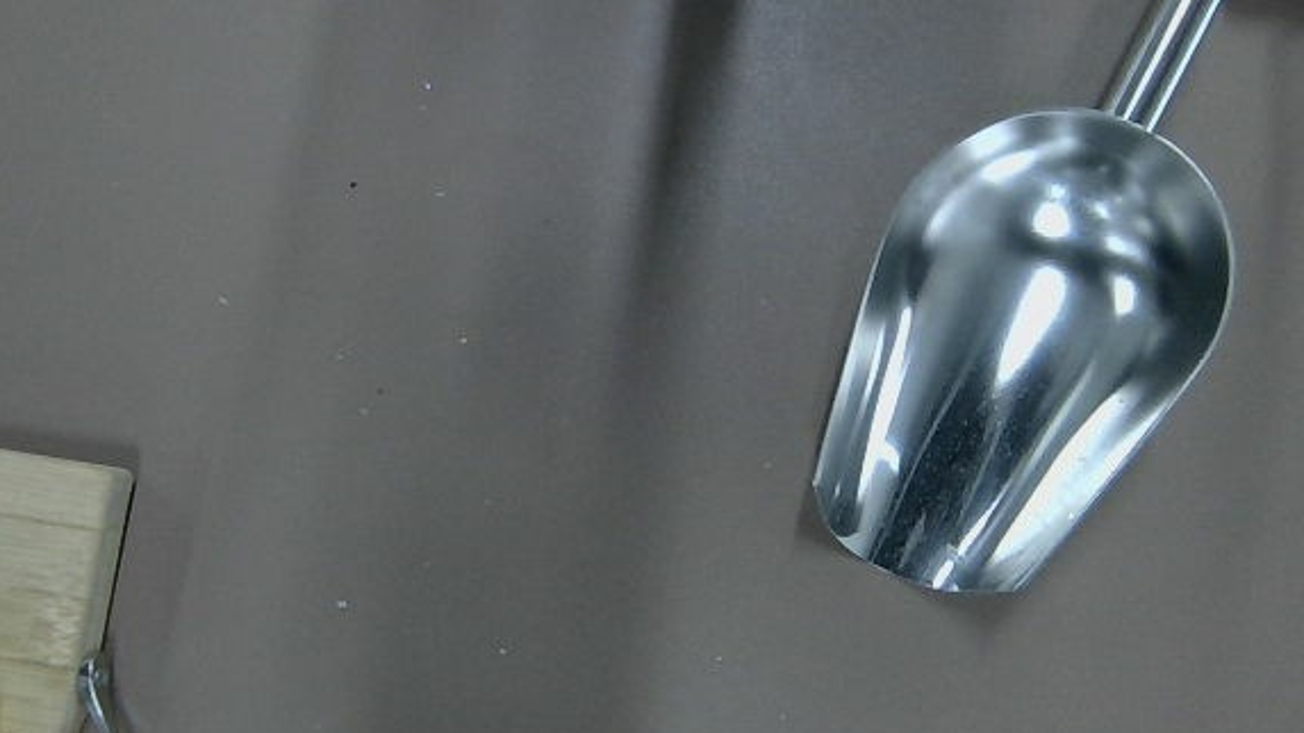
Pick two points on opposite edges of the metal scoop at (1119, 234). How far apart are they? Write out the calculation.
Actual size: about 8.6 cm
Edges: (984, 129), (1225, 316)
Size in the image = sqrt((1225 - 984)^2 + (316 - 129)^2) = 305 px
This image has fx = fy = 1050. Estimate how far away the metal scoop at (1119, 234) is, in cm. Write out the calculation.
Distance = focal length * actual size / size in the image = 1050 * 8.6 / 305 = 29.6 cm
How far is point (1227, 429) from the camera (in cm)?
33.4
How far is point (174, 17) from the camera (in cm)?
37.9
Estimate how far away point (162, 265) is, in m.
0.369
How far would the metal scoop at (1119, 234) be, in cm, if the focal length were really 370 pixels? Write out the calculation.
Distance = focal length * actual size / size in the image = 370 * 8.6 / 305 = 10.4 cm
